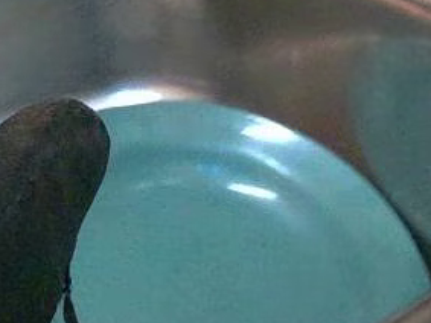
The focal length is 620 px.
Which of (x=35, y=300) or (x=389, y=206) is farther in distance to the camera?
(x=389, y=206)

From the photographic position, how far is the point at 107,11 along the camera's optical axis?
17.96 inches

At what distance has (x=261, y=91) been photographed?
17.26 inches

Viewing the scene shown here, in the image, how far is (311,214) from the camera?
356 mm

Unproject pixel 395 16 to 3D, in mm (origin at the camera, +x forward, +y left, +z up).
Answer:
(313, -94, 76)

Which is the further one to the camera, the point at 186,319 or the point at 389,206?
the point at 389,206

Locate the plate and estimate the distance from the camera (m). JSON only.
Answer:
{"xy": [222, 259], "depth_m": 0.332}

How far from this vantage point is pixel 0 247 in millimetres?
69

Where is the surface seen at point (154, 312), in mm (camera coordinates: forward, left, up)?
(303, 29, -71)

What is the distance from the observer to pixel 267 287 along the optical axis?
31.8cm

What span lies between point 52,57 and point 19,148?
39.5 centimetres

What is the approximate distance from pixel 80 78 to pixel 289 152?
0.607 ft

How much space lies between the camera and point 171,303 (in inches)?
12.09

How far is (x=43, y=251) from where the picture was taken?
80 millimetres

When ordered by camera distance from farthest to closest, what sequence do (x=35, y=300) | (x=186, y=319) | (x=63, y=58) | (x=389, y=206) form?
1. (x=63, y=58)
2. (x=389, y=206)
3. (x=186, y=319)
4. (x=35, y=300)

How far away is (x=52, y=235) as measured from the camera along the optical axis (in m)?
0.083

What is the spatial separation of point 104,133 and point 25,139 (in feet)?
0.072

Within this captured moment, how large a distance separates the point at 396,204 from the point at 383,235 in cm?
2.4
